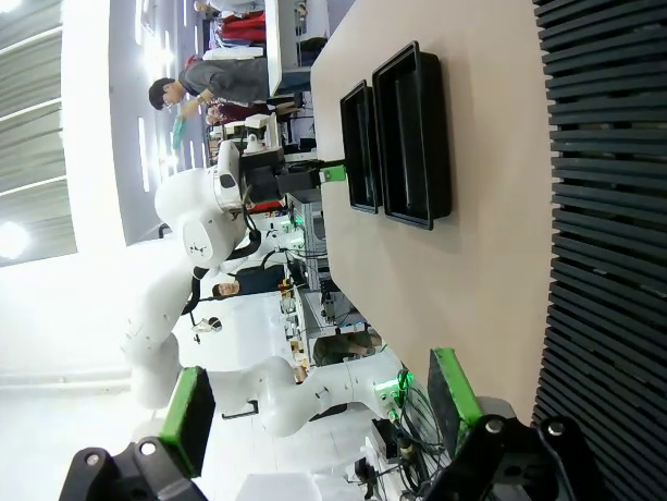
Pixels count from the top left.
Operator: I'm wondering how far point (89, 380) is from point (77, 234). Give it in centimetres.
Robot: That's roughly 186.1 cm.
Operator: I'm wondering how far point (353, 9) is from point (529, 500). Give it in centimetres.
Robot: That's roughly 69.3 cm.
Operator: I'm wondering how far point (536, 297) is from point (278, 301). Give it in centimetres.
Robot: That's roughly 289.2 cm.
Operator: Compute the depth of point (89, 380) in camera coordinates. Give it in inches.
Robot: Maybe 163.7 in.
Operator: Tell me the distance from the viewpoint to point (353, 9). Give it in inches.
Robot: It's about 22.9 in away.
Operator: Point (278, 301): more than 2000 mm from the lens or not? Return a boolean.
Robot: True
